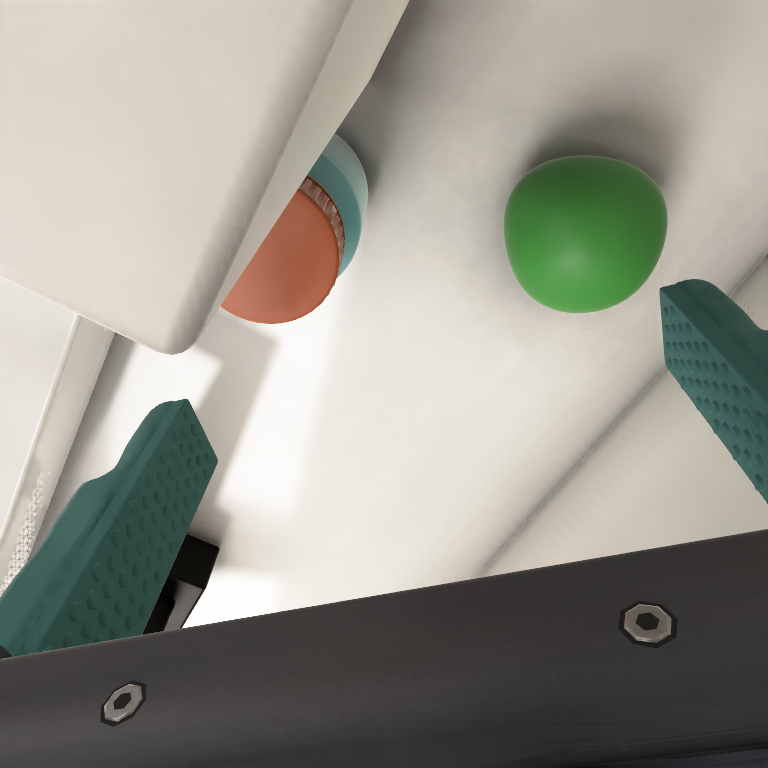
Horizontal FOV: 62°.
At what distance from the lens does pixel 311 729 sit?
5.5 cm

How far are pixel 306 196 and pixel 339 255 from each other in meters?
0.02

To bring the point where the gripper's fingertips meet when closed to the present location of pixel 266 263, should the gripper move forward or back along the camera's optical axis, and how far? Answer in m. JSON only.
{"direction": "forward", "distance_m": 0.033}

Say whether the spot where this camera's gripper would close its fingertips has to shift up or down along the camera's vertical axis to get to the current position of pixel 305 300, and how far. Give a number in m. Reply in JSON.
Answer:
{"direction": "up", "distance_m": 0.024}

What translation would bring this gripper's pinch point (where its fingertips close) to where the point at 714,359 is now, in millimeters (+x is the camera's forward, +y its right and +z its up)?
(-38, 51, 4)

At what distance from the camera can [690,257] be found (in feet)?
0.86

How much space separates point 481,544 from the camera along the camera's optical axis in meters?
0.34

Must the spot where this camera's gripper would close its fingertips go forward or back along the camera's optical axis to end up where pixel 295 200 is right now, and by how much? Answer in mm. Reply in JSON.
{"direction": "forward", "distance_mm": 24}

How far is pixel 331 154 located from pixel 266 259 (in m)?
0.05

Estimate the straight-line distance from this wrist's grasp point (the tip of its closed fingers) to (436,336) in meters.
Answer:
0.13

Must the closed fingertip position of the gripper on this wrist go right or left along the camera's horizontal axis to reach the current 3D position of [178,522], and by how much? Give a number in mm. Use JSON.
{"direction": "left", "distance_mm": 53}

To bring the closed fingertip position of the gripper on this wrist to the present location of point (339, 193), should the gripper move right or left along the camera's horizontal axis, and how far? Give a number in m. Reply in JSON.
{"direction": "left", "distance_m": 0.022}

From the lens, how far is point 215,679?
6.3 cm

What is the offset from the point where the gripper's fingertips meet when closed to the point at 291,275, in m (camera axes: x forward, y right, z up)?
(0.035, -0.035, 0.031)

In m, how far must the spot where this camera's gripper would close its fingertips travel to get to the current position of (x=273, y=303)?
0.06

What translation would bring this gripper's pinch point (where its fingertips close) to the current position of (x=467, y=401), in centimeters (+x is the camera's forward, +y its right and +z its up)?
(14.7, 3.1, -0.9)

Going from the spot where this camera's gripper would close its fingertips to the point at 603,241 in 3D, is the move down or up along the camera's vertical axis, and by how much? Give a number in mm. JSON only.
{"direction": "up", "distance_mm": 45}

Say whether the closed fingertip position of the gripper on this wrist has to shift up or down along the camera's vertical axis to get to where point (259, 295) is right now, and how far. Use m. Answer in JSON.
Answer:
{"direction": "up", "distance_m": 0.026}

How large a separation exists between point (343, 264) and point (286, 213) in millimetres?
40

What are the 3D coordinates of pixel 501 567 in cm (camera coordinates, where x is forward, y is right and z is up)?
(33.4, 6.1, -9.5)
